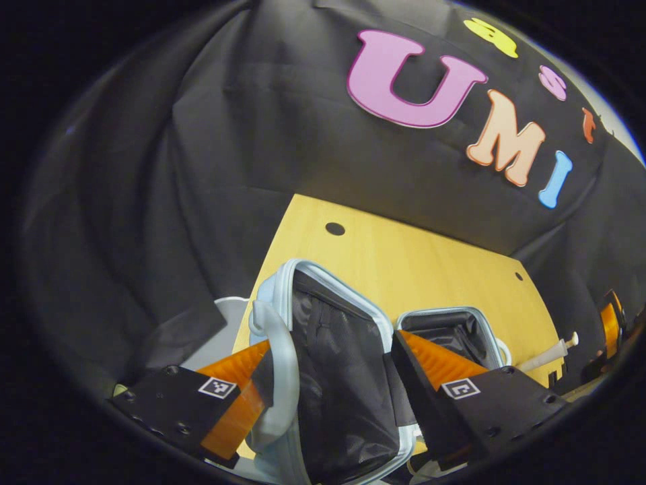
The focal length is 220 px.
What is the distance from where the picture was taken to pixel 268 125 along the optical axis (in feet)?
1.55

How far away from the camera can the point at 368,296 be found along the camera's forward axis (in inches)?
16.64

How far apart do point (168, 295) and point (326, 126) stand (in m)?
0.81

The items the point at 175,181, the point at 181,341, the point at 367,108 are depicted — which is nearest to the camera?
the point at 367,108

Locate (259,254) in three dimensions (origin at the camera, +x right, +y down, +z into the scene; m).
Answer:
(-0.252, 0.055, 0.825)

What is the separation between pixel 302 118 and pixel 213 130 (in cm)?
24.8

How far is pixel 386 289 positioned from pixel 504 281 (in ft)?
1.77

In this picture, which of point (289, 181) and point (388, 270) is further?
point (289, 181)

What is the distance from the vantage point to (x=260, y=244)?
30.90 inches

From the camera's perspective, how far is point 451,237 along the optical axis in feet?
2.25

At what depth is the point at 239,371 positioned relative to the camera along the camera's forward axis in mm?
86

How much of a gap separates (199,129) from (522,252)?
1385 millimetres

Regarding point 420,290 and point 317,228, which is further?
point 317,228

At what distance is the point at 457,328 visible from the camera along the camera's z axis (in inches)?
13.90

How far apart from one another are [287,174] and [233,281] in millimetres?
633

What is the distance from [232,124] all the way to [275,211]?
1.119ft

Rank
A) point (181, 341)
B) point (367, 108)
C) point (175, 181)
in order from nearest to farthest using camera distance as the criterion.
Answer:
point (367, 108) → point (175, 181) → point (181, 341)

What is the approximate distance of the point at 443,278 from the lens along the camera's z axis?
0.51m

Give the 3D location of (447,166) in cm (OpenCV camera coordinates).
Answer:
(34.4, -24.6, 49.9)

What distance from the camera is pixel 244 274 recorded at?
907 mm

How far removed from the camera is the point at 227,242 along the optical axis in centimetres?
76.4

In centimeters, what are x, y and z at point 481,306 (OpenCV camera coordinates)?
(43.6, 20.1, 45.3)
